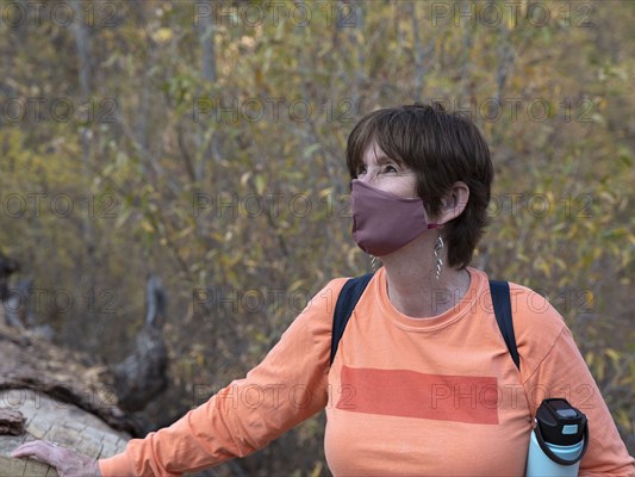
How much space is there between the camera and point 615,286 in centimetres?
564

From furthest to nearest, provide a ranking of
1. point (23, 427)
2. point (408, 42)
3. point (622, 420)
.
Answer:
point (408, 42) > point (622, 420) > point (23, 427)

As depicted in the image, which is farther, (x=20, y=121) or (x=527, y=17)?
(x=20, y=121)

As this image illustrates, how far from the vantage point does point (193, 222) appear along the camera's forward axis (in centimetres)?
479

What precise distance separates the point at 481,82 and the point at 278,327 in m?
1.73

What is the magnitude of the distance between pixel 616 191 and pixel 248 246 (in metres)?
1.92

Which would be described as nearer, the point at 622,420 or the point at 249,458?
the point at 622,420

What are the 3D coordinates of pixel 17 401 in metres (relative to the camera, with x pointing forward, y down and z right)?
(3.20, 0.57, -1.06)

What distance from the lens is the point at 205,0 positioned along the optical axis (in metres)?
5.66

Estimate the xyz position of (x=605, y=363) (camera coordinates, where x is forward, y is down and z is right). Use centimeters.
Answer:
(479, 65, 151)

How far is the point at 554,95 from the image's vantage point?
5.14 metres

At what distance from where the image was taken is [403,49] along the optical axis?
474cm

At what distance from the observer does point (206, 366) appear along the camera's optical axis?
5.28 m

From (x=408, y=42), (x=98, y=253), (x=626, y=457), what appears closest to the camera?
(x=626, y=457)

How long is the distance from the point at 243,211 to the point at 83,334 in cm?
262

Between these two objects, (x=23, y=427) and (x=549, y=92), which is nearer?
(x=23, y=427)

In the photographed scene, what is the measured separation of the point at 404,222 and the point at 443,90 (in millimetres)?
2768

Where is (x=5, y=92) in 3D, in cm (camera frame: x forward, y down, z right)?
(1131, -182, -389)

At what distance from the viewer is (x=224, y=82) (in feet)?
16.6

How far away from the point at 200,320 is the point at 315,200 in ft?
3.98

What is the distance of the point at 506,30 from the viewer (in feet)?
15.2

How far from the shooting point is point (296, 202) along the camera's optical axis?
477 cm

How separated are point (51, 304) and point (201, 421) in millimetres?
4851
